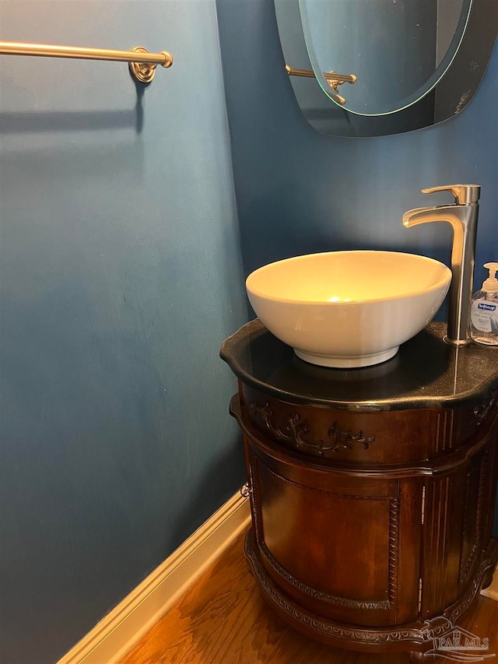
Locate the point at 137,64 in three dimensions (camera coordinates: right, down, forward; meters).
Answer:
(-0.24, -0.57, 1.12)

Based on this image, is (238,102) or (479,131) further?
(238,102)

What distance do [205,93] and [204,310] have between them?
0.55 meters

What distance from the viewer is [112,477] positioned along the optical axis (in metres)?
1.24

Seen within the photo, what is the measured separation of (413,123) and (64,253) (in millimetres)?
773

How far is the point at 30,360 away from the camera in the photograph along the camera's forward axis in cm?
103

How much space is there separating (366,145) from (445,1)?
30cm

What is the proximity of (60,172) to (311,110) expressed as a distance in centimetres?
59

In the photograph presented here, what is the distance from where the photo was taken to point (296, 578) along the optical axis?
1.12m

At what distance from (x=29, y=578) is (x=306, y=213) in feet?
3.44

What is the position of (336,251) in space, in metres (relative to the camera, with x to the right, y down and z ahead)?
(0.22, -0.20, 1.32)

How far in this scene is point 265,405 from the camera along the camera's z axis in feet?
3.29

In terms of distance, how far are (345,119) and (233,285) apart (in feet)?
1.77

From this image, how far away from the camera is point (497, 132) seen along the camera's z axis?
1.03 metres

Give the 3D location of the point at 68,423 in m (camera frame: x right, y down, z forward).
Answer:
(-0.39, 0.20, 1.12)

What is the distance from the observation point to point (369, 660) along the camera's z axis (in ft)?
4.04

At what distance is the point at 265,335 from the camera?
3.83 feet

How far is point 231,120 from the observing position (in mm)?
1394

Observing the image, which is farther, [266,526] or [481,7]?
[266,526]

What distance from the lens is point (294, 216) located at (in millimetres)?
1371

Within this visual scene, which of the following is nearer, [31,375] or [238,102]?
[31,375]

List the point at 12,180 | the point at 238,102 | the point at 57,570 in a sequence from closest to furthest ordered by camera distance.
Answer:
the point at 12,180 → the point at 57,570 → the point at 238,102

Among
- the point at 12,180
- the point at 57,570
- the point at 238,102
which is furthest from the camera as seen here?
the point at 238,102
